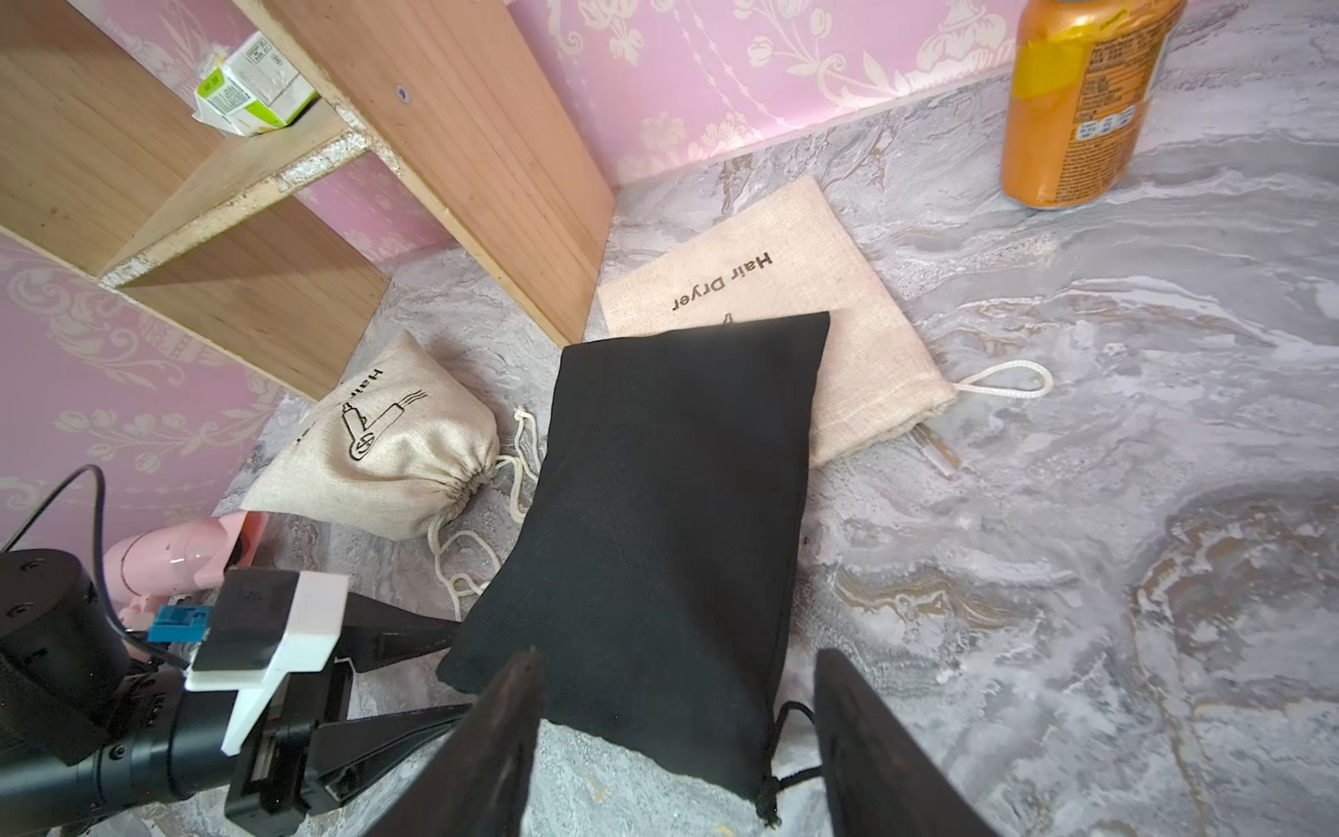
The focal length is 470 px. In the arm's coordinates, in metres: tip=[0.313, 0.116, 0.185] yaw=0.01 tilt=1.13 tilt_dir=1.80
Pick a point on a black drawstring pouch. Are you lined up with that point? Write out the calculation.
Black drawstring pouch: pixel (644, 582)
Going straight down, the gripper lands at: (819, 733)
Gap right in the image ≈ -0.059 m
Gap up in the image ≈ 0.053 m
Image right, in the arm's axes = (cos(yaw), sin(yaw)) = (cos(0.01), sin(0.01)) = (1.000, 0.010)
Image up, in the arm's axes = (-sin(yaw), cos(yaw)) = (-0.010, 1.000)
Move = gap right × image right + gap up × image up = -0.059 × (1.000, 0.010) + 0.053 × (-0.010, 1.000) = (-0.060, 0.052) m
New position = tip + move = (0.313, 0.116) + (-0.060, 0.052) = (0.253, 0.168) m
Length of the move = √((-0.060)² + 0.052²) = 0.079 m
Lined up (within 0.02 m)? 0.079 ≥ 0.02, so no
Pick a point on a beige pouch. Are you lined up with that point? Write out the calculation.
Beige pouch: pixel (778, 263)
Going straight down, the gripper lands at: (819, 733)
Gap right in the image ≈ 0.021 m, ignoring height (the point only appears left of the landing spot because of the viewpoint)
Gap up in the image ≈ 0.296 m
Image right, in the arm's axes = (cos(yaw), sin(yaw)) = (cos(0.01), sin(0.01)) = (1.000, 0.010)
Image up, in the arm's axes = (-sin(yaw), cos(yaw)) = (-0.010, 1.000)
Move = gap right × image right + gap up × image up = 0.021 × (1.000, 0.010) + 0.296 × (-0.010, 1.000) = (0.018, 0.296) m
New position = tip + move = (0.313, 0.116) + (0.018, 0.296) = (0.331, 0.412) m
Length of the move = √(0.018² + 0.296²) = 0.297 m
Lined up (within 0.02 m)? 0.297 ≥ 0.02, so no
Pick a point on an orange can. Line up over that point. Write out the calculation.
Orange can: pixel (1090, 44)
Going straight down, the gripper lands at: (819, 733)
Gap right in the image ≈ 0.188 m
Gap up in the image ≈ 0.250 m
Image right, in the arm's axes = (cos(yaw), sin(yaw)) = (cos(0.01), sin(0.01)) = (1.000, 0.010)
Image up, in the arm's axes = (-sin(yaw), cos(yaw)) = (-0.010, 1.000)
Move = gap right × image right + gap up × image up = 0.188 × (1.000, 0.010) + 0.250 × (-0.010, 1.000) = (0.185, 0.252) m
New position = tip + move = (0.313, 0.116) + (0.185, 0.252) = (0.498, 0.368) m
Length of the move = √(0.185² + 0.252²) = 0.313 m
Lined up already (within 0.02 m)? 0.313 ≥ 0.02, so no
